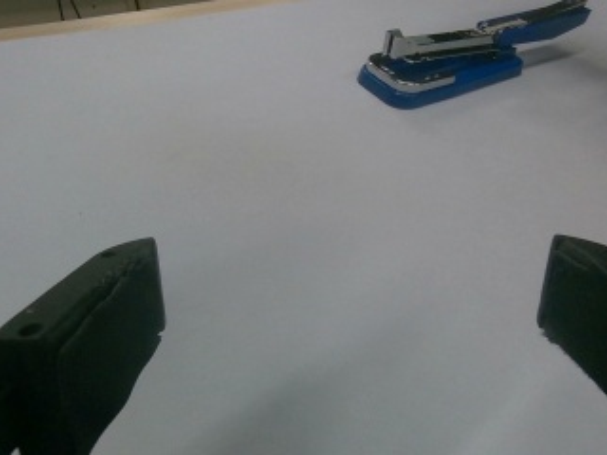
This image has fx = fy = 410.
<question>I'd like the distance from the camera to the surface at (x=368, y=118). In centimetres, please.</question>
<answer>27.0 cm.</answer>
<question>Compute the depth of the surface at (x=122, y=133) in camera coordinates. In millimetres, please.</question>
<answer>246 mm.</answer>
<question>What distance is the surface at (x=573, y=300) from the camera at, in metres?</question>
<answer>0.081 m.</answer>
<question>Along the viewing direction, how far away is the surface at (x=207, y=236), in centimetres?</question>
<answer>19.3 cm.</answer>
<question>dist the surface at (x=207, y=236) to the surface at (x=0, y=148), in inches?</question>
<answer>5.5 in.</answer>
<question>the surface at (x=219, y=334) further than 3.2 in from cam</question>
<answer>Yep.</answer>
